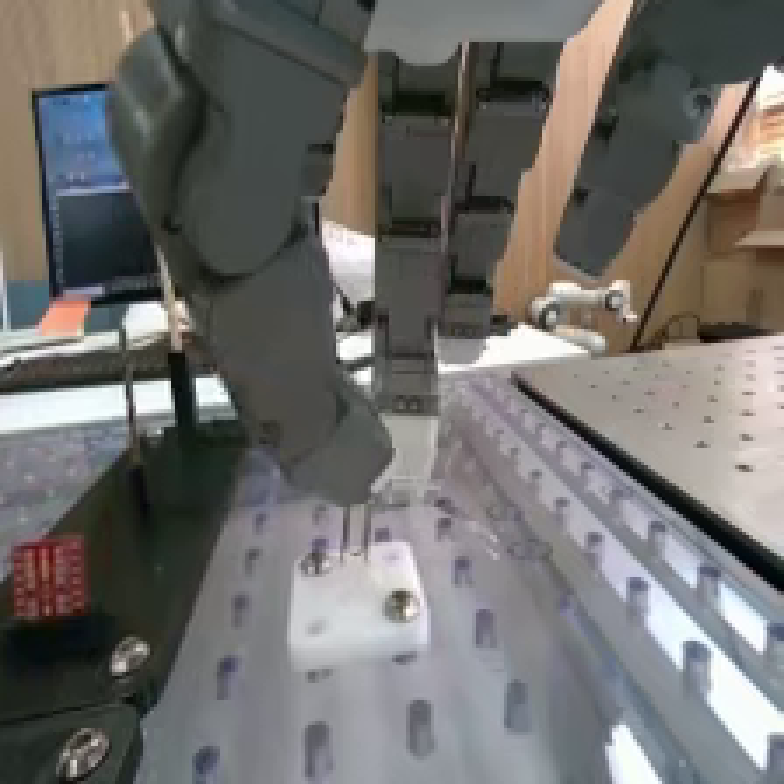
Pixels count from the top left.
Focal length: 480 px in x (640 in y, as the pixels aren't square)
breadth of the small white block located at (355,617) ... 4 cm
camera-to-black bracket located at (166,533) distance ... 18 cm
